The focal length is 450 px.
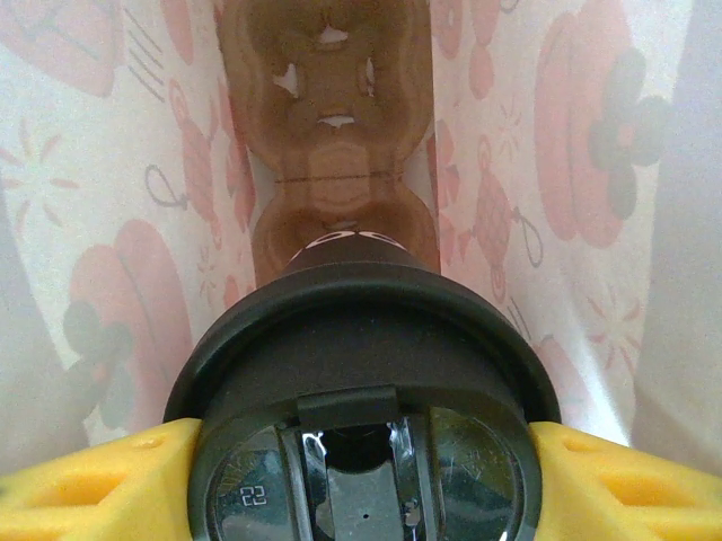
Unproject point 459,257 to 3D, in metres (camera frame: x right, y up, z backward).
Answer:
(0.049, 0.008, -0.222)

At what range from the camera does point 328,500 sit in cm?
7.8

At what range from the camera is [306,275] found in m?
0.09

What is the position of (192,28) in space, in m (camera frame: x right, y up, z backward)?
(-0.065, 0.096, -0.171)

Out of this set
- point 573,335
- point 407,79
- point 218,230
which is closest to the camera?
point 573,335

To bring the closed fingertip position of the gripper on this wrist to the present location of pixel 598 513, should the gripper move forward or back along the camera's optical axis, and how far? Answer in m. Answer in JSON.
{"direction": "back", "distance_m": 0.030}

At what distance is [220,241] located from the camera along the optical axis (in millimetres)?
182

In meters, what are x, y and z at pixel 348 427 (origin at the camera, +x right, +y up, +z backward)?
(-0.002, -0.026, -0.076)

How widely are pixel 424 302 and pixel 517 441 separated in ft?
0.10

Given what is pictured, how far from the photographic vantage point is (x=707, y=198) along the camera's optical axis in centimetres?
7.5

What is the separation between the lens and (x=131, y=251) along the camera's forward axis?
0.353 feet

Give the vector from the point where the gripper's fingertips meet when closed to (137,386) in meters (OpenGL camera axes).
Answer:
(-0.053, 0.010, -0.011)

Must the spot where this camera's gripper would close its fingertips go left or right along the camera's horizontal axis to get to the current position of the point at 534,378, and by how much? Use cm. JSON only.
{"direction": "right", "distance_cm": 3.5}

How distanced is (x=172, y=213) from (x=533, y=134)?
0.11 meters

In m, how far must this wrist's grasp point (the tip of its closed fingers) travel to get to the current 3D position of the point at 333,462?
0.02

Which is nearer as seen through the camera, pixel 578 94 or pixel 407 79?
pixel 578 94

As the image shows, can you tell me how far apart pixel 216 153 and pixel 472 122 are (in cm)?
10.8

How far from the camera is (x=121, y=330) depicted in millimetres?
100

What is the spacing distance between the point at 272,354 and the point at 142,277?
5.0 centimetres

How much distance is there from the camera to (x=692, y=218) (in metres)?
0.08

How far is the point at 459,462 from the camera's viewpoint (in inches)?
3.10

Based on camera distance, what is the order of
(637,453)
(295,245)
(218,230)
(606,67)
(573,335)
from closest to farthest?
(637,453)
(606,67)
(573,335)
(218,230)
(295,245)

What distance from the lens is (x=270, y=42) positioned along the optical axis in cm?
22.9

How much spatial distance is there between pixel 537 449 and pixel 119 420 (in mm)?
86

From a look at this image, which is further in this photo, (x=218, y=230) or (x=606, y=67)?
(x=218, y=230)

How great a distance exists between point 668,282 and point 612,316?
0.02 meters

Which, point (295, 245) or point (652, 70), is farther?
point (295, 245)
